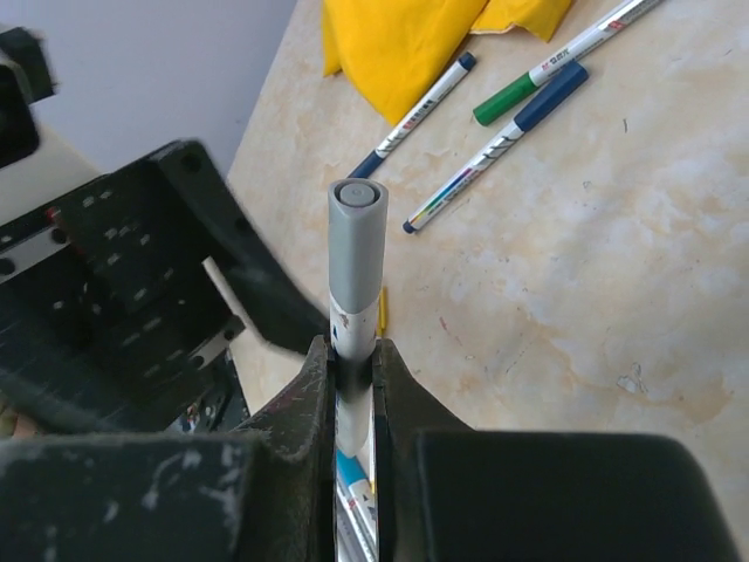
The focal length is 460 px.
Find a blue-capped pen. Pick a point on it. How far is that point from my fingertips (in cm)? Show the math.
Where the fingertips would meet: pixel (362, 347), depth ~ 14.9 cm
Blue-capped pen: pixel (574, 75), depth ~ 23.2 cm
Forward = object depth - fingertip depth = 23.2 - 14.9 = 8.3 cm
Right of the fingertips ~ 10.6 cm
Down from the fingertips ~ -12.7 cm
Distance = sqrt(forward**2 + right**2 + down**2) = sqrt(8.3**2 + 10.6**2 + (-12.7)**2) = 18.5 cm
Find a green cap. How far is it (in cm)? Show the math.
Location: (521, 88)
Edge pixels: (477, 120), (530, 80)
Apparent size = sqrt((530 - 477)**2 + (120 - 80)**2) = 66 px
True size ~ 3.7 cm
Depth = focal length * true size / apparent size = 460 * 3.7 / 66 = 25.8 cm
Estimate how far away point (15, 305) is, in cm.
14.5
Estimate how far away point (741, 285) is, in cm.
16.6
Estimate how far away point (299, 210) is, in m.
0.481
